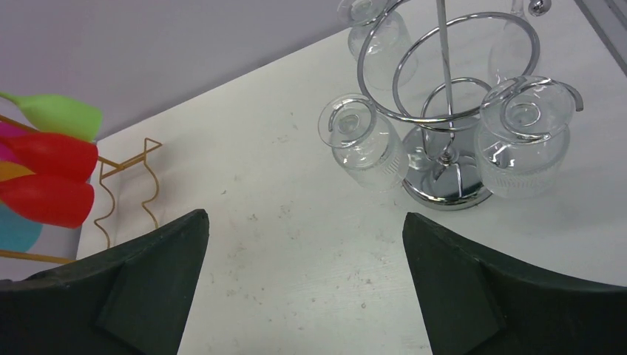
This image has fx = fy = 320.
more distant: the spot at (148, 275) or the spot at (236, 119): The spot at (236, 119).
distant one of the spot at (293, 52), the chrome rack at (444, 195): The spot at (293, 52).
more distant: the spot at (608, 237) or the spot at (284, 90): The spot at (284, 90).
